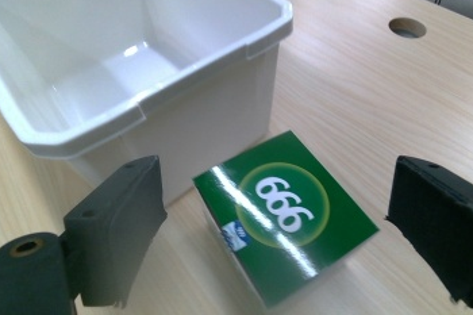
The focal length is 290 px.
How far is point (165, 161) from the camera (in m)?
0.207
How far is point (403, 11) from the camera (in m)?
0.427
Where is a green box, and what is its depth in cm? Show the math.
Position in the image: (292, 223)
Edge pixels: (244, 151), (322, 268)
Size in pixels = sqrt((322 - 244)^2 + (268 - 151)^2) = 141 px
Real size: about 8.4 cm
Distance from the camera = focal length * real size / size in pixels = 290 * 8.4 / 141 = 17.3 cm
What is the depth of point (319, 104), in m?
0.327
